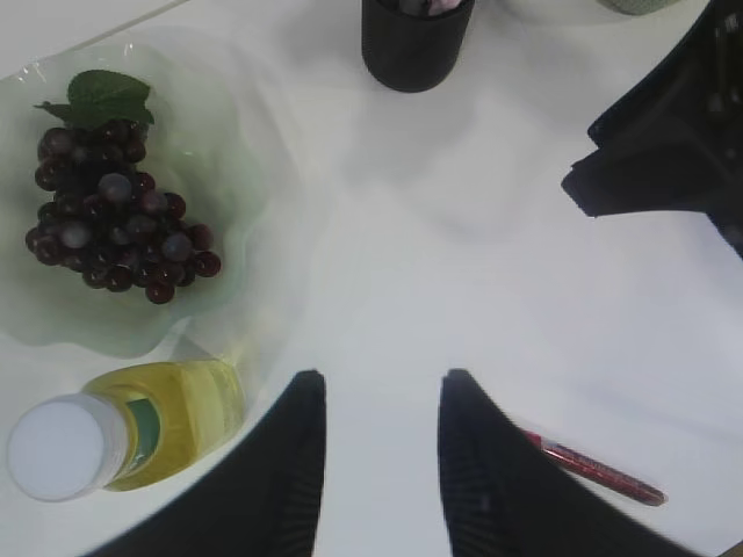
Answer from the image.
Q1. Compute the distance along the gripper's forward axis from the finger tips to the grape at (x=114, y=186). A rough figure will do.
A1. Approx. 10 inches.

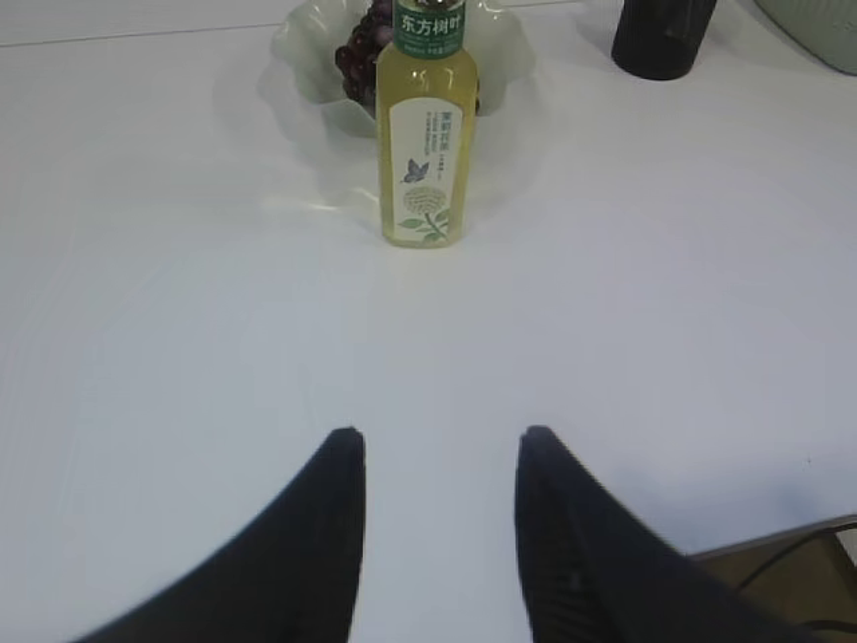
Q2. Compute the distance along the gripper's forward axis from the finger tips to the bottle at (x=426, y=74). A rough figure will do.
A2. Approx. 12 inches.

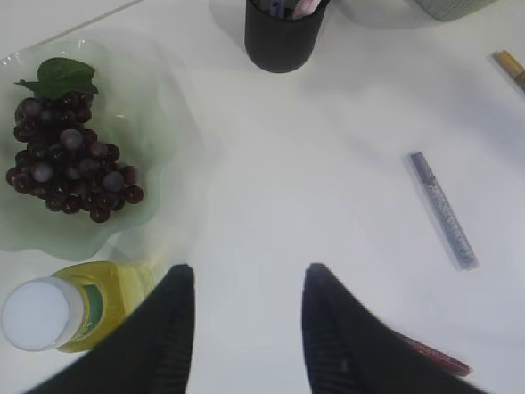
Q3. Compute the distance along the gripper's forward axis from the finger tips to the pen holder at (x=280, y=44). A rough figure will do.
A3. Approx. 14 inches.

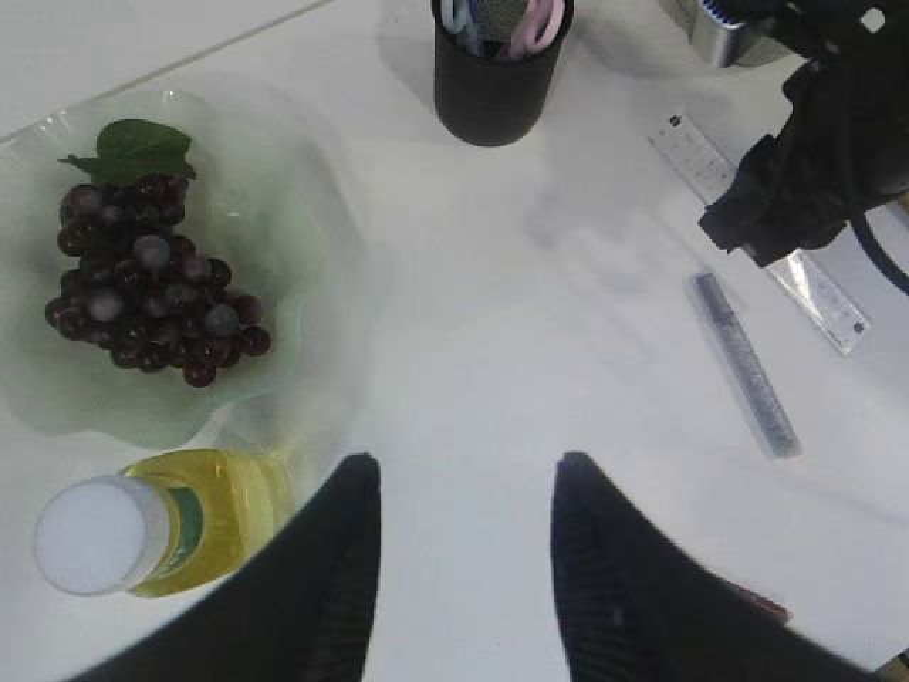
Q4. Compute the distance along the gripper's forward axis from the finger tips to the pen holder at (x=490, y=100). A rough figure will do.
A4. Approx. 14 inches.

